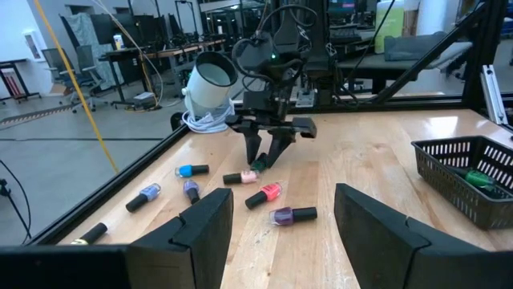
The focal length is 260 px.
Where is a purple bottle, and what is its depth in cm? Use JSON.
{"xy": [285, 216], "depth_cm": 34.2}
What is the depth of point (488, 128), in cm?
54.3
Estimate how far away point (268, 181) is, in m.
0.45
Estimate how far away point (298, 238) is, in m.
0.32
